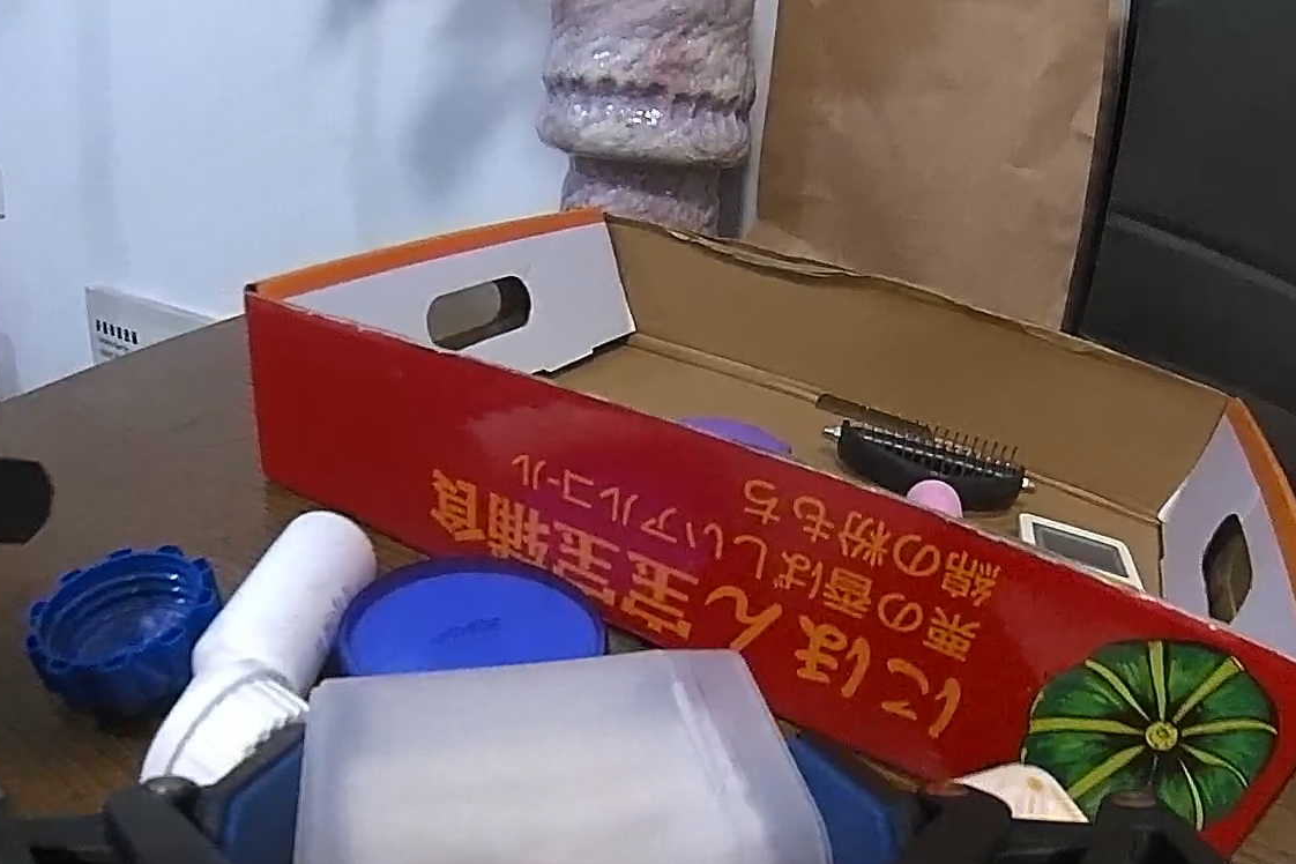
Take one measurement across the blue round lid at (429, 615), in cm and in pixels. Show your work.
Real size: about 6.3 cm
Edge pixels: (342, 622), (588, 605)
Apparent size = sqrt((588 - 342)^2 + (622 - 605)^2) = 247 px
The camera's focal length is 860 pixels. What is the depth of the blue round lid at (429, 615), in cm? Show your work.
Depth = focal length * real size / apparent size = 860 * 6.3 / 247 = 21.9 cm
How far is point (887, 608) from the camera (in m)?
0.179
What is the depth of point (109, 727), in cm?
19.1
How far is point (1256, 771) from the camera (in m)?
0.137
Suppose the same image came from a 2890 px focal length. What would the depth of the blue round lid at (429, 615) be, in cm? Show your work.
Depth = focal length * real size / apparent size = 2890 * 6.3 / 247 = 73.7 cm
